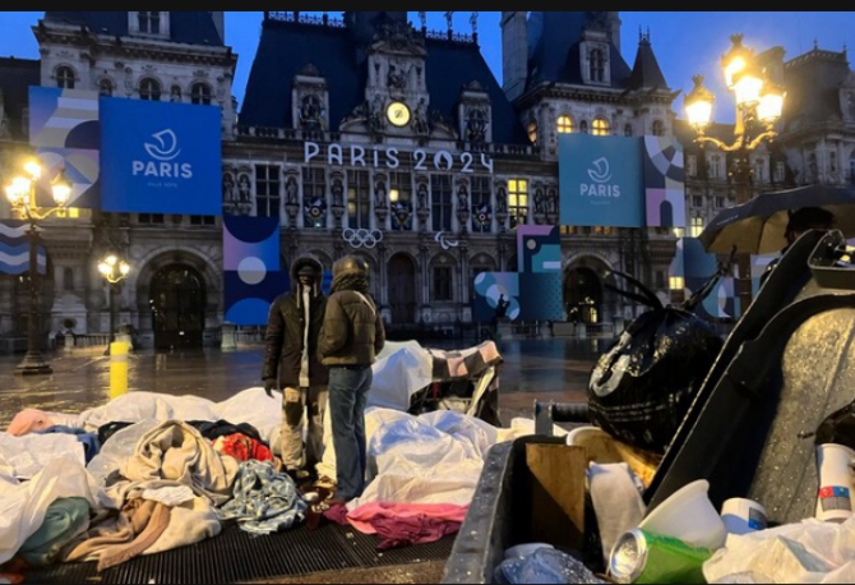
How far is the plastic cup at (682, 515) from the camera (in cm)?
174.0
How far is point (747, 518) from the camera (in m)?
1.892
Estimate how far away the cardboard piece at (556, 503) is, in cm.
202.3
